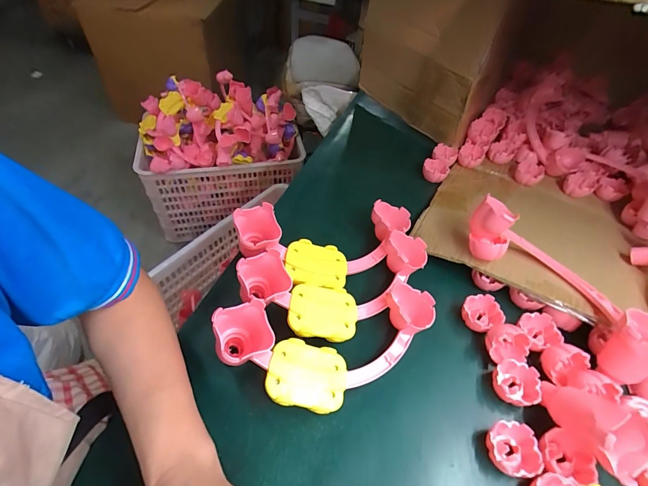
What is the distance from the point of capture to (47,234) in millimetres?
231

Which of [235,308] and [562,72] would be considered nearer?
[235,308]

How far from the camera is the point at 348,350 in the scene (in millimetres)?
404

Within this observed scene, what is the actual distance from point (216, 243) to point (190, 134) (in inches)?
18.73

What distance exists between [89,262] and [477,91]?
69.8 centimetres

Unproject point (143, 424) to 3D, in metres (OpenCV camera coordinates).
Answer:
(-0.146, 0.146, 0.265)

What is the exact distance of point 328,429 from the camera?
13.97 inches

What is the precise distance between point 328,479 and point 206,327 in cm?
22.0

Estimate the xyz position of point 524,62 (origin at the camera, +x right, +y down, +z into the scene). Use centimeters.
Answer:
(48.5, -43.6, 79.0)

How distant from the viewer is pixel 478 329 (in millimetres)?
428

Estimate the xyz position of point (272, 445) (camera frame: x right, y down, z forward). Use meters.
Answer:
(-0.054, 0.212, 0.343)

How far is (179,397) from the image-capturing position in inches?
11.37

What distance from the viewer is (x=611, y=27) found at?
0.69 meters

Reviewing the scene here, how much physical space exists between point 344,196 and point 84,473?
0.53 m

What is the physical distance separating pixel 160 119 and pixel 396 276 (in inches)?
41.70

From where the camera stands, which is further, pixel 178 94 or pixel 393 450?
pixel 178 94

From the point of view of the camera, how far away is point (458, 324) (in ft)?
1.48

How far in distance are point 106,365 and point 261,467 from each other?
181mm

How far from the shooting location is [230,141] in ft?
3.74

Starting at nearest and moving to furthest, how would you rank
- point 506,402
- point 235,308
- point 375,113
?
point 235,308
point 506,402
point 375,113

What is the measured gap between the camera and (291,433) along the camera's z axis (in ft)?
1.15

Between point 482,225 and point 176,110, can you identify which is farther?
point 176,110

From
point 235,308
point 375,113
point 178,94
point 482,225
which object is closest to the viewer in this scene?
point 235,308
